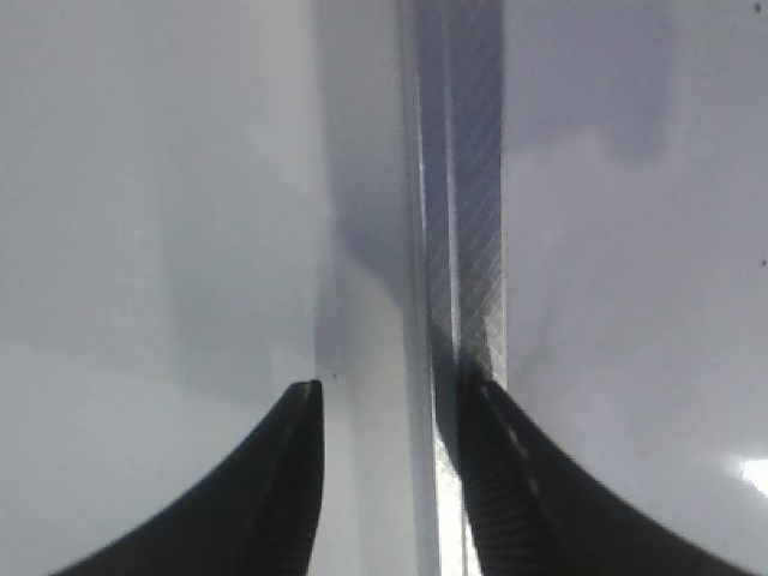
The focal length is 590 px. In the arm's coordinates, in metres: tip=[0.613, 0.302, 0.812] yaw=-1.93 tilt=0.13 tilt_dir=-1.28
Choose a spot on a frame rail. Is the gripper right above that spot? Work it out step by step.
Frame rail: at (462, 240)
Where the gripper would land: (388, 390)
Gap right in the image ≈ 0.014 m
Gap up in the image ≈ 0.037 m
Image right, in the arm's axes = (cos(yaw), sin(yaw)) = (cos(-1.93), sin(-1.93)) = (-0.352, -0.936)
Image up, in the arm's axes = (-sin(yaw), cos(yaw)) = (0.936, -0.352)
Move = gap right × image right + gap up × image up = 0.014 × (-0.352, -0.936) + 0.037 × (0.936, -0.352) = (0.030, -0.026) m
Target = tip + move = (0.613, 0.302) + (0.030, -0.026) = (0.643, 0.276) m
Distance to move = √(0.030² + (-0.026)²) = 0.040 m
Lined up (within 0.02 m)? 0.040 ≥ 0.02, so no
